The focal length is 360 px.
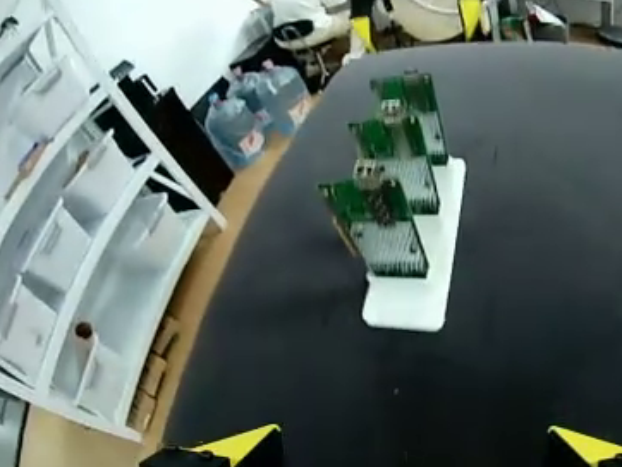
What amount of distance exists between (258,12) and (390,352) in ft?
9.856

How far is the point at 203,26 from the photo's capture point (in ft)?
7.325

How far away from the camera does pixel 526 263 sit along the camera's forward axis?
30.6 centimetres

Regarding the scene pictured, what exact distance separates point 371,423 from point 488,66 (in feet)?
2.061

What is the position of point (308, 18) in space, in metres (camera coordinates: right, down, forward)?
(-0.117, -1.417, 2.089)

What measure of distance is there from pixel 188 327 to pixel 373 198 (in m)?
1.542

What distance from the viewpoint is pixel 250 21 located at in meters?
2.575

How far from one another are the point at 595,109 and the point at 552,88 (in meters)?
0.087

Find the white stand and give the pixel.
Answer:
[413,284]

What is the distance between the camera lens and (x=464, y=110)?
0.501 metres

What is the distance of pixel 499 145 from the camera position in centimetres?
42.4

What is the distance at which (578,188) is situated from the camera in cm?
33.2

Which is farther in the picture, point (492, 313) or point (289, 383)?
point (289, 383)

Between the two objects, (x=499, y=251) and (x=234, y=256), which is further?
(x=234, y=256)

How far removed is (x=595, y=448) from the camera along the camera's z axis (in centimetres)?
5.6

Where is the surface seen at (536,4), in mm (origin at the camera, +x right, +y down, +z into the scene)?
(1366, -1717, 1798)

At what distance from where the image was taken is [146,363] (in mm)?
1502
